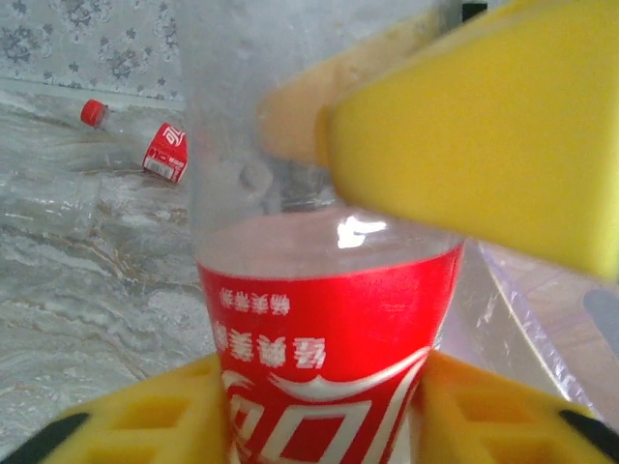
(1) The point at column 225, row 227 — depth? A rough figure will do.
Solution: 6 cm
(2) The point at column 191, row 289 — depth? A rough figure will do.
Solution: 42 cm
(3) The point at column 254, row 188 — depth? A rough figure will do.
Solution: 6 cm
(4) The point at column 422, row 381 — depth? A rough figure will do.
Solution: 7 cm
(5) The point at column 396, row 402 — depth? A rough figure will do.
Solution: 7 cm
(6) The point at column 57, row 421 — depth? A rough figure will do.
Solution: 6 cm
